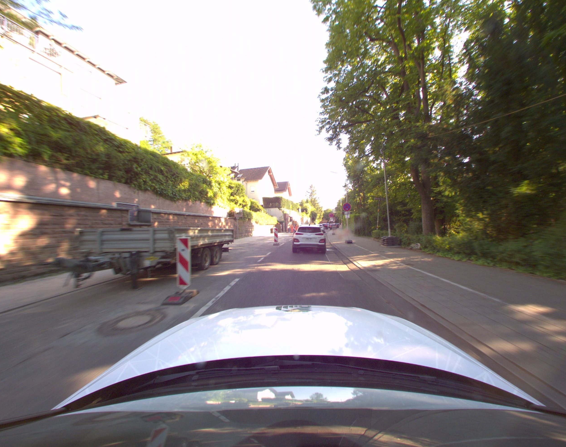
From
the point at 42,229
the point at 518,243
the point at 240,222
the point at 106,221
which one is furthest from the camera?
the point at 240,222

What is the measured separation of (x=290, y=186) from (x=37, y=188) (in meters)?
69.0

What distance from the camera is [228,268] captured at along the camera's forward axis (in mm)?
7965

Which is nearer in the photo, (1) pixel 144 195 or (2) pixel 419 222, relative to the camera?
(1) pixel 144 195

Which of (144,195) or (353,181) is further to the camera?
(353,181)

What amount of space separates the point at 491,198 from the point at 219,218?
61.5 ft

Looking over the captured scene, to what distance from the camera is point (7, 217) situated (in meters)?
6.29

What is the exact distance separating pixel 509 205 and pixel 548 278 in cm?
231

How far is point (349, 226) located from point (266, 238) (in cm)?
1289

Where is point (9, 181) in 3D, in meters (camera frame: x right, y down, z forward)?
(-8.15, -1.25, 6.82)

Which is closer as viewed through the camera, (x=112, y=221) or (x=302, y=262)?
(x=302, y=262)

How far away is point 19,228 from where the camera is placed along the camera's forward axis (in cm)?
652

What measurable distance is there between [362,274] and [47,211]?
10049 mm

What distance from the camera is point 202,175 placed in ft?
74.1

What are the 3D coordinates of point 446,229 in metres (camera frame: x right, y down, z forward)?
(12.16, 0.47, 15.86)

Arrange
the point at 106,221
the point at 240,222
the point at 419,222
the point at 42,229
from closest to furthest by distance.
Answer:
1. the point at 42,229
2. the point at 106,221
3. the point at 419,222
4. the point at 240,222

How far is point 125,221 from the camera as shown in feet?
33.5

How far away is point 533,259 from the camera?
535 centimetres

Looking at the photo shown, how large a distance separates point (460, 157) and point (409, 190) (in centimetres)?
715

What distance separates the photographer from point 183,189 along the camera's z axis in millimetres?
16036

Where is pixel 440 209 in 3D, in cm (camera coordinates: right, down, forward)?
(1135, -102, 1538)

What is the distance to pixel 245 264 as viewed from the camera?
8625mm

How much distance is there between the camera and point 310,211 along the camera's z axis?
232 feet
